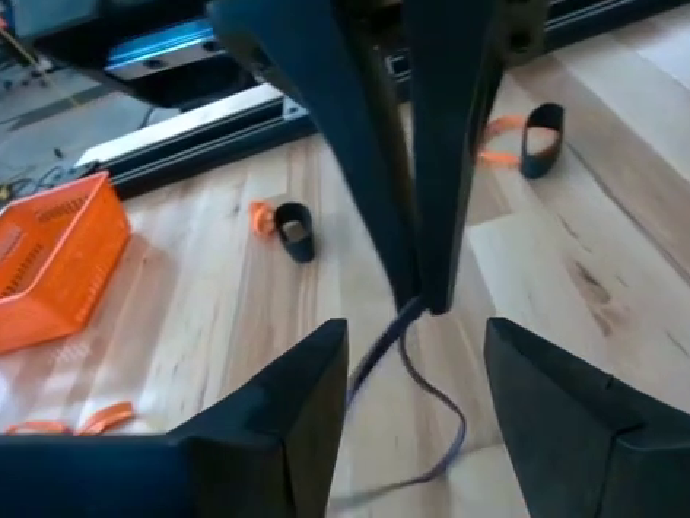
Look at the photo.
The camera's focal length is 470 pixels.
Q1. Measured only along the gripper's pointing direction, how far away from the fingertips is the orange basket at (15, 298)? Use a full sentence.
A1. Measured along the approach axis, the fingertips are short of the orange basket by 7.5 inches.

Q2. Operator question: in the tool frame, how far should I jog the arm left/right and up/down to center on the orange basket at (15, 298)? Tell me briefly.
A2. It's 10.1 inches left and 3.0 inches down.

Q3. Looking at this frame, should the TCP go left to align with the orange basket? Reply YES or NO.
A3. YES

